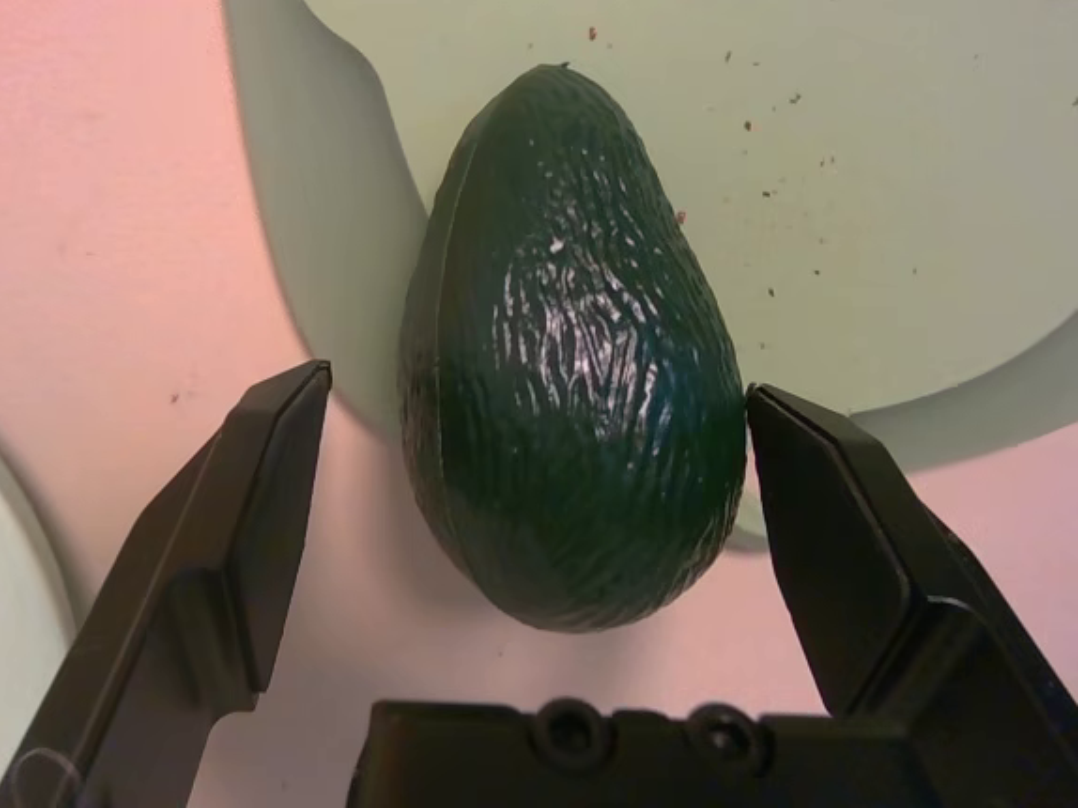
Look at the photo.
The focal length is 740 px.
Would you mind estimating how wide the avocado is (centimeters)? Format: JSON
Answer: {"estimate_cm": 5.3}
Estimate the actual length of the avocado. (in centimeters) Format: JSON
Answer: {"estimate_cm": 7.8}
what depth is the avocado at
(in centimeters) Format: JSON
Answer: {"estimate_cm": 10.4}
